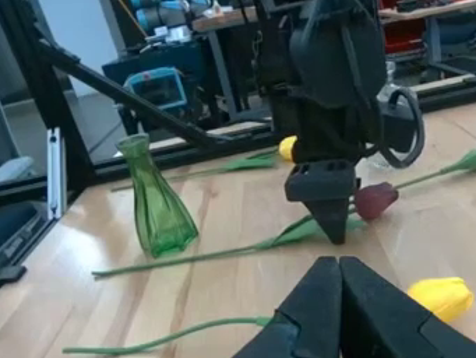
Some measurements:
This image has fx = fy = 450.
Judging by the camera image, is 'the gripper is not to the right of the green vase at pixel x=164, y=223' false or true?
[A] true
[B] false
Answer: B
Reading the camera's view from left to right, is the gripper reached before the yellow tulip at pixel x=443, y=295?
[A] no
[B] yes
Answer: B
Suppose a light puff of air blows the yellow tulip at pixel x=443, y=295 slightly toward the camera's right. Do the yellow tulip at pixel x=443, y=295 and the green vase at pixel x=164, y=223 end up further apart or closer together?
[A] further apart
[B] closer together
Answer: A
